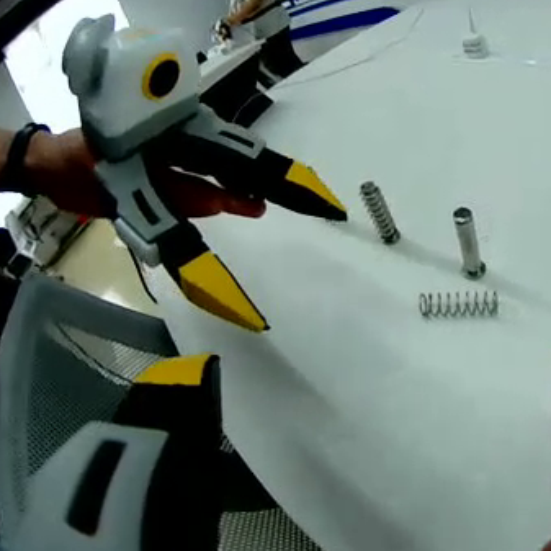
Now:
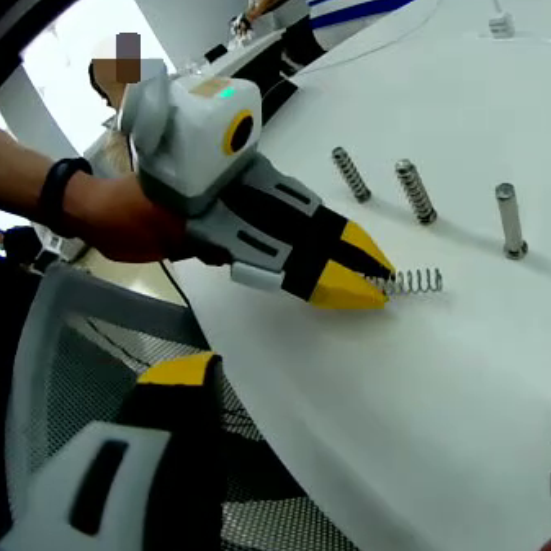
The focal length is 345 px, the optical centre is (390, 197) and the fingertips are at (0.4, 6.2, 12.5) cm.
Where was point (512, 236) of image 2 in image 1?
[470, 257]
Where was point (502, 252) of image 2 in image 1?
[461, 272]
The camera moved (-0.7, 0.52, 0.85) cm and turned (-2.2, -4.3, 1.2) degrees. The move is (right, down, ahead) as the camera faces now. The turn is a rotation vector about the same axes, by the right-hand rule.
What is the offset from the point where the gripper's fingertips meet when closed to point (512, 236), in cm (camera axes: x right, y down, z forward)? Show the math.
In image 1: (470, 257)
Lens distortion: too large to triangulate
Estimated depth ≈ 20.8 cm
Right of the camera ≈ 7.7 cm
Down from the camera ≈ 2.5 cm
Offset = (right, down, depth) − fingertips = (7.7, 2.5, 20.8) − (0.4, 6.2, 12.5) = (7.3, -3.7, 8.3) cm
Between the fingers? no
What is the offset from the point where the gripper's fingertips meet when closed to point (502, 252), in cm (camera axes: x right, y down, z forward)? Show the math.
In image 1: (461, 272)
Lens distortion: too large to triangulate
Estimated depth ≈ 22.7 cm
Right of the camera ≈ 7.7 cm
Down from the camera ≈ 3.8 cm
Offset = (right, down, depth) − fingertips = (7.7, 3.8, 22.7) − (0.4, 6.2, 12.5) = (7.3, -2.4, 10.2) cm
Between the fingers? no
